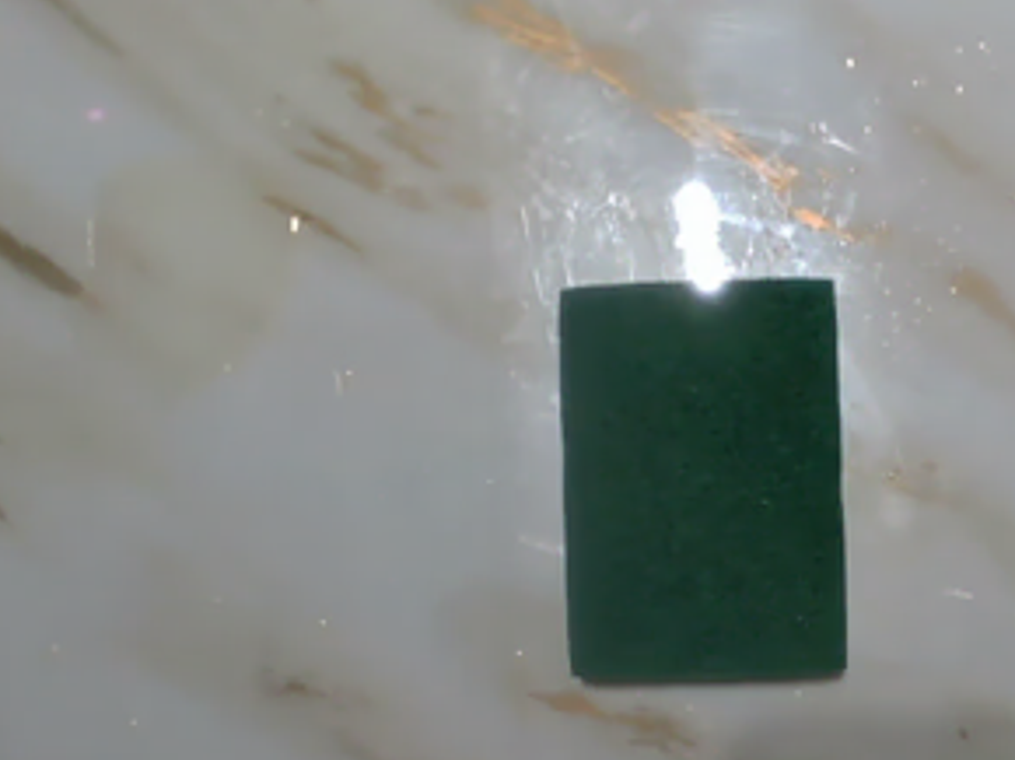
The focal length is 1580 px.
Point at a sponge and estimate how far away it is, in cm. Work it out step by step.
Position in the image: (698, 369)
Edge pixels: (696, 289), (709, 682)
Apparent span = √((709 − 696)² + (682 − 289)²) = 393 px
Actual span ≈ 9.8 cm
Depth = focal length × actual span / apparent span = 1580 × 9.8 / 393 = 39.4 cm
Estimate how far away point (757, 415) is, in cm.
39.6
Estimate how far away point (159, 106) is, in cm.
42.4
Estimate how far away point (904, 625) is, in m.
0.43
